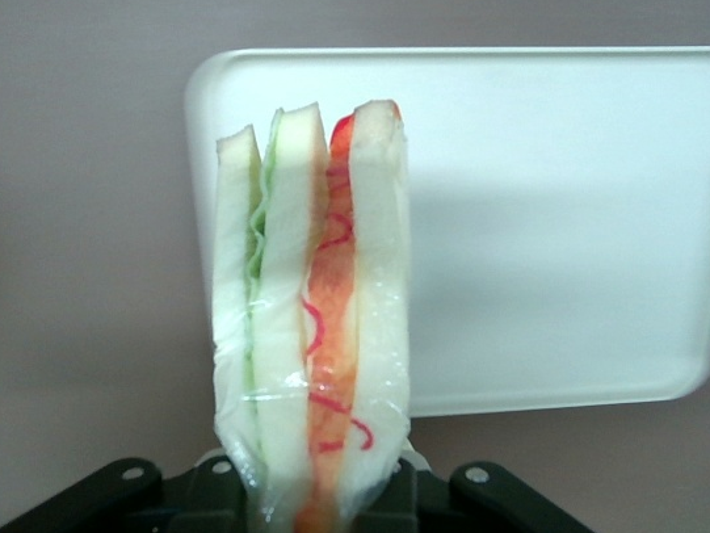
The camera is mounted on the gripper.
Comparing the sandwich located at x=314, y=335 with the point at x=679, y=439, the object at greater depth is the point at x=679, y=439.
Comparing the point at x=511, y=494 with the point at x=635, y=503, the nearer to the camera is the point at x=511, y=494.
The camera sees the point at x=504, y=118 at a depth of 339mm.
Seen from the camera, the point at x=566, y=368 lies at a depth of 397mm.
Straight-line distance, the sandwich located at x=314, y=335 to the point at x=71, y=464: 379mm.
